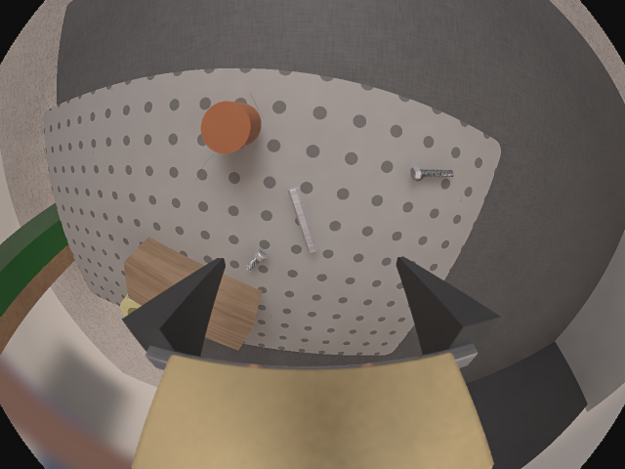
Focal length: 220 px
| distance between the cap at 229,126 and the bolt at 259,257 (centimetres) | 11.1 |
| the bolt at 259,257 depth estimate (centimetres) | 18.8 |
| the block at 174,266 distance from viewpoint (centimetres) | 18.5 |
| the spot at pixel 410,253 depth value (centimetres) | 19.9 |
